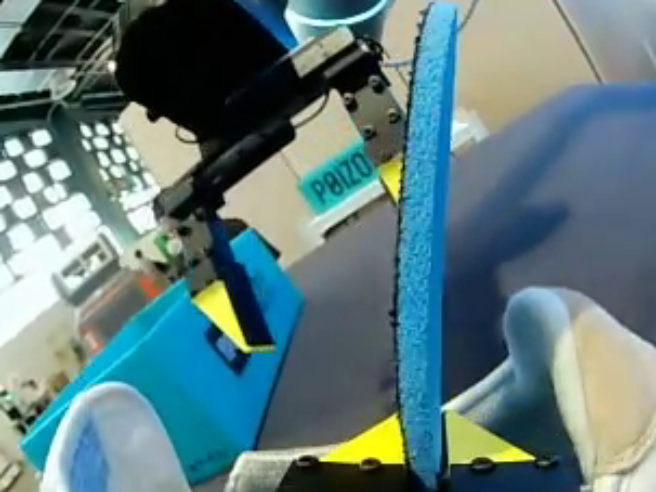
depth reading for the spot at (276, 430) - 15.8 inches
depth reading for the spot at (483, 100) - 75.8 inches
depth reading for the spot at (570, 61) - 69.4 inches
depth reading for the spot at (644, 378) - 3.1 inches
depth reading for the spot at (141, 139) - 101.2 inches
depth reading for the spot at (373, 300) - 20.7 inches
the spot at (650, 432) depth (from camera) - 2.8 inches
